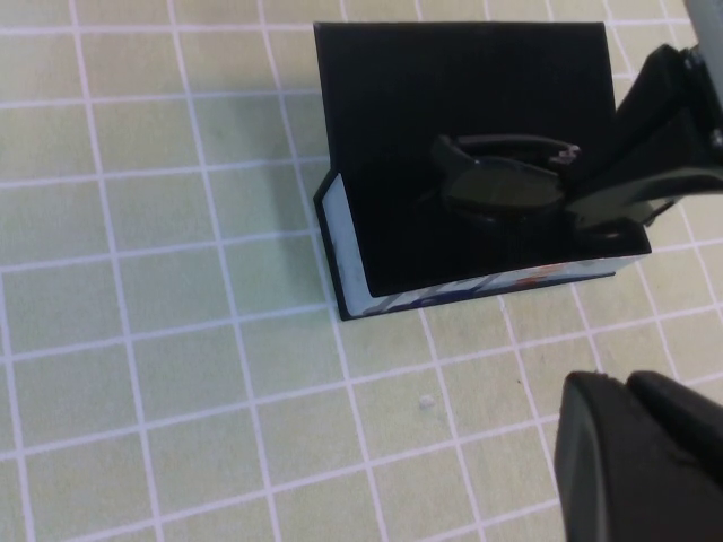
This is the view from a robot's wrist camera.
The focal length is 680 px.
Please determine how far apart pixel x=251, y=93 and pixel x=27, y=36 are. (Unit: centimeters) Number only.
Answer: 10.8
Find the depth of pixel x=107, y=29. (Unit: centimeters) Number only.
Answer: 34.6
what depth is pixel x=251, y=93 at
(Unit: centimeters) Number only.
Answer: 36.0
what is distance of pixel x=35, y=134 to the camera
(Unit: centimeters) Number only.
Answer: 31.9
